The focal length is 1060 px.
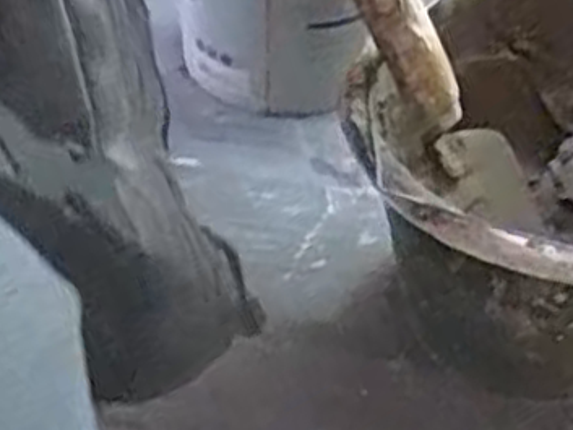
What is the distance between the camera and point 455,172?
638 mm

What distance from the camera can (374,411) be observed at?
0.616 m

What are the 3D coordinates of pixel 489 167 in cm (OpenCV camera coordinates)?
(12.1, -2.8, 63.4)

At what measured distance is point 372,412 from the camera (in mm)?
615

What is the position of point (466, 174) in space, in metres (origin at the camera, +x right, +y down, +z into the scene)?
(0.108, -0.024, 0.637)

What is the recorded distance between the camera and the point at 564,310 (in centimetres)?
53.6

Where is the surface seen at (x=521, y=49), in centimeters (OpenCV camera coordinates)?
(15.5, -10.8, 70.7)

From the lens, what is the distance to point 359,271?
767 millimetres

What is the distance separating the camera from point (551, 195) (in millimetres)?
692

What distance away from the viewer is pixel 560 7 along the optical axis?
2.219 feet

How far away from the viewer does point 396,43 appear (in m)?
0.580

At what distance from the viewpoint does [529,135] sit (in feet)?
2.325

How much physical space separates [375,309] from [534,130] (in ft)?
0.559
